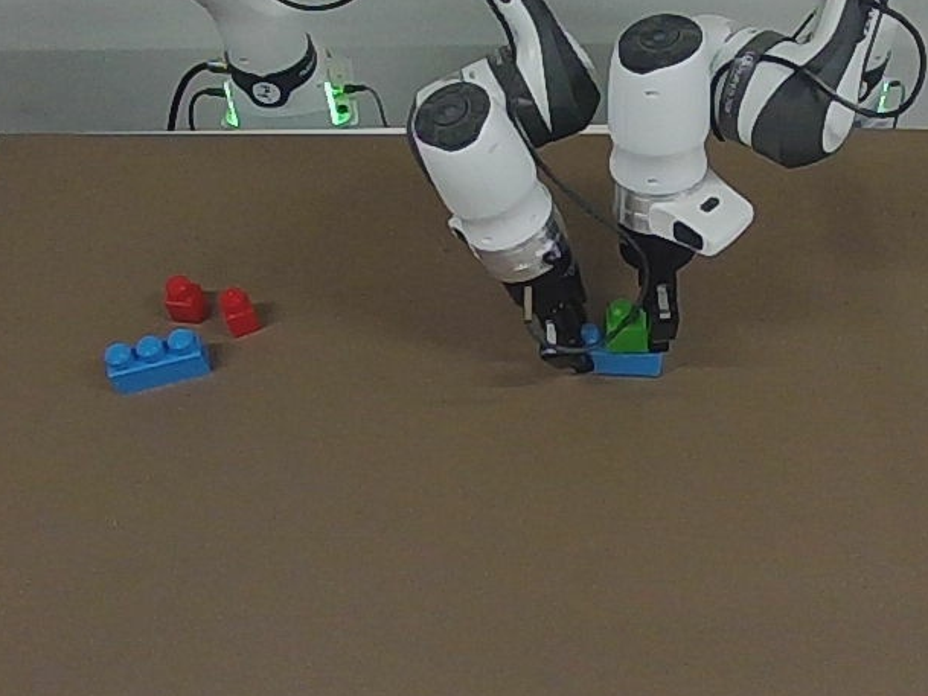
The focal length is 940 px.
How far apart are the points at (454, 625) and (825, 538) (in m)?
0.368
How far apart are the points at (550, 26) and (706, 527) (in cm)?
50.1
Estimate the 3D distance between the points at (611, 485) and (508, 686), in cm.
21.8
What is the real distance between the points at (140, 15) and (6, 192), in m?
0.779
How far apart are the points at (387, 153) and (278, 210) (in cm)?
16.0
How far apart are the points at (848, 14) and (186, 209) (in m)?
0.808
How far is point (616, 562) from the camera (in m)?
0.901
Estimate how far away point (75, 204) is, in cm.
115.1
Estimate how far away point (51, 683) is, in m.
0.829
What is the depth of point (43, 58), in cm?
188.2
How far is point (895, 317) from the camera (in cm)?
107.2
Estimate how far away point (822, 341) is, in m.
1.057
